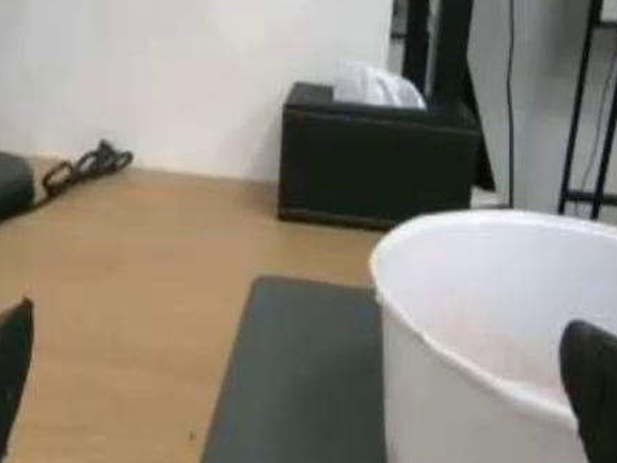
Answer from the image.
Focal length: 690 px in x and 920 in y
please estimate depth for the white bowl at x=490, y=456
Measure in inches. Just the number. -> 11.7
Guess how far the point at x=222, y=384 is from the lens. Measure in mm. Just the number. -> 462
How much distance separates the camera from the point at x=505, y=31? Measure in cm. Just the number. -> 298.5
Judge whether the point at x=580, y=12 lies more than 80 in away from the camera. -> Yes.
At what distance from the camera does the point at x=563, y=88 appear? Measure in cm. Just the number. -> 304.9
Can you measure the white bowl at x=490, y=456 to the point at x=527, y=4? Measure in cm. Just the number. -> 288.8
